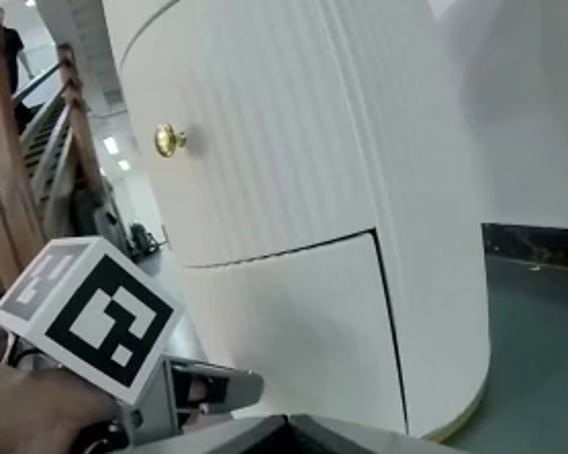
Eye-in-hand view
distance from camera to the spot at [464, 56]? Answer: The camera sees the spot at [464, 56] at a depth of 679 millimeters.
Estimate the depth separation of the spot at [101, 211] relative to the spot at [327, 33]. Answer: Relative to the spot at [327, 33], the spot at [101, 211] is further back by 2472 millimeters.
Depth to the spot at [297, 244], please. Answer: The spot at [297, 244] sits 242 millimeters from the camera.
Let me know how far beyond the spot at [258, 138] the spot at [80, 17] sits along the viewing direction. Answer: The depth of the spot at [80, 17] minus the depth of the spot at [258, 138] comes out to 2446 millimeters.
